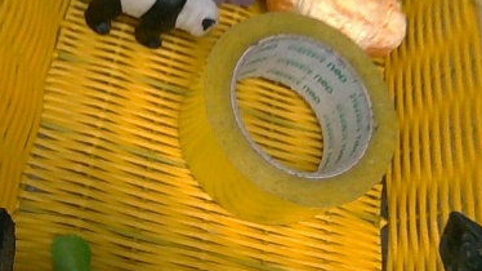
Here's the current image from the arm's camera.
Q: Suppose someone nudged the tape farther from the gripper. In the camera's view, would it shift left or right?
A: Right.
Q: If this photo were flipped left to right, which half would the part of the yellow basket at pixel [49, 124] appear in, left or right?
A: Right.
